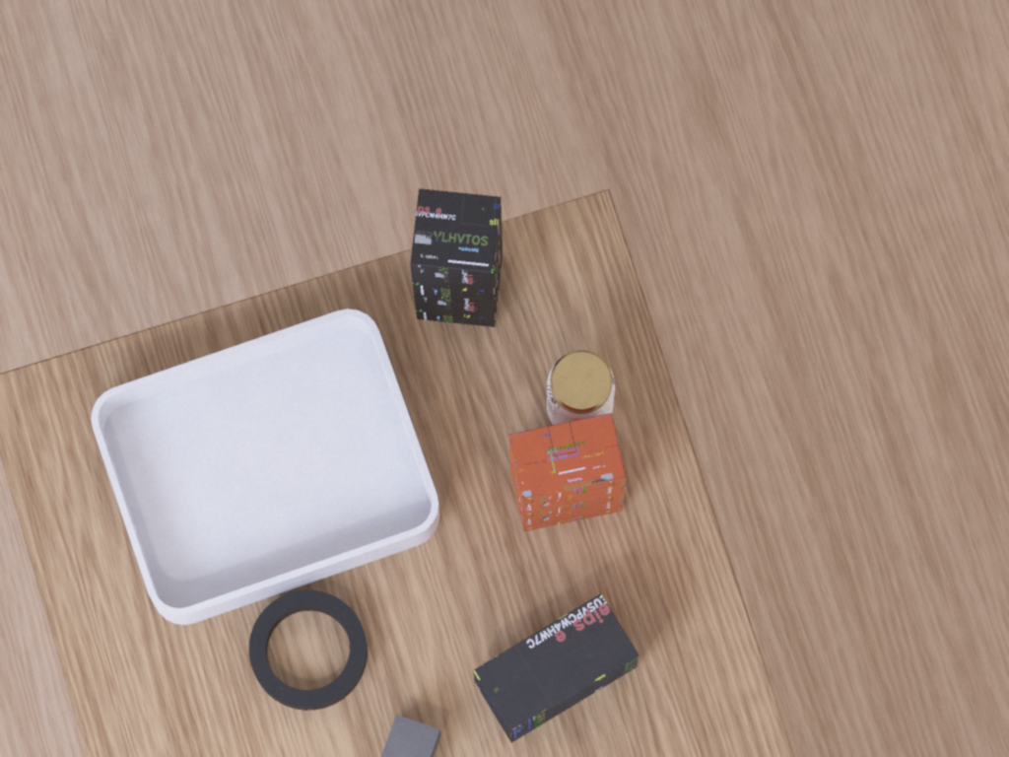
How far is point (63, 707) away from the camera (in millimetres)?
4475

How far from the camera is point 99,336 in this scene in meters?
4.563

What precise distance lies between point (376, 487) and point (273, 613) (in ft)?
0.501

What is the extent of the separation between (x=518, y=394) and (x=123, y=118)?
1012 millimetres

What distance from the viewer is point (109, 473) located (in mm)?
3692

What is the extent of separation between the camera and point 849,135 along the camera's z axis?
4.606m

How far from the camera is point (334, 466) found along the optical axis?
3745 millimetres

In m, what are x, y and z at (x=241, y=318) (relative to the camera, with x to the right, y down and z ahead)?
(-0.243, -0.055, 3.778)

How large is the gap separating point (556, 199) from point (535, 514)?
0.991 metres

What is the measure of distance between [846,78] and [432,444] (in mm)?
1059

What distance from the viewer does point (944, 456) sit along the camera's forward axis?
4.527 m

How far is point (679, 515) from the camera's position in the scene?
147.09 inches

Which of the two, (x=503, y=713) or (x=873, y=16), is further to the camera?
(x=873, y=16)

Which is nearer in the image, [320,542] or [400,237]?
[320,542]

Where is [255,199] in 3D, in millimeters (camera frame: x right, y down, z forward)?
(-280, -201, 4595)

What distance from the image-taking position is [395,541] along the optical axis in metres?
3.677

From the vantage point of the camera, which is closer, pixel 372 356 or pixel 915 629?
pixel 372 356
